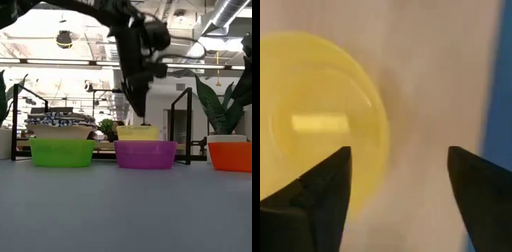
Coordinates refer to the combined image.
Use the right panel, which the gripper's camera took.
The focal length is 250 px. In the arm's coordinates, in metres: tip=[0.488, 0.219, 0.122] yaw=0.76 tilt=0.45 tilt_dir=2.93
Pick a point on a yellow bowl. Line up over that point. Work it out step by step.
Yellow bowl: at (298, 127)
Going straight down, the gripper lands at: (418, 143)
Offset right in the image ≈ -0.095 m
Offset up in the image ≈ 0.010 m
Image right, in the arm's axes = (cos(yaw), sin(yaw)) = (cos(0.76), sin(0.76)) = (0.725, 0.689)
Image up, in the arm's axes = (-sin(yaw), cos(yaw)) = (-0.689, 0.725)
Move = offset right × image right + offset up × image up = -0.095 × (0.725, 0.689) + 0.010 × (-0.689, 0.725) = (-0.076, -0.058) m
New position = tip + move = (0.488, 0.219) + (-0.076, -0.058) = (0.412, 0.161) m
Distance to move = √((-0.076)² + (-0.058)²) = 0.096 m
Lined up before moving (within 0.02 m)? 0.096 ≥ 0.02, so no
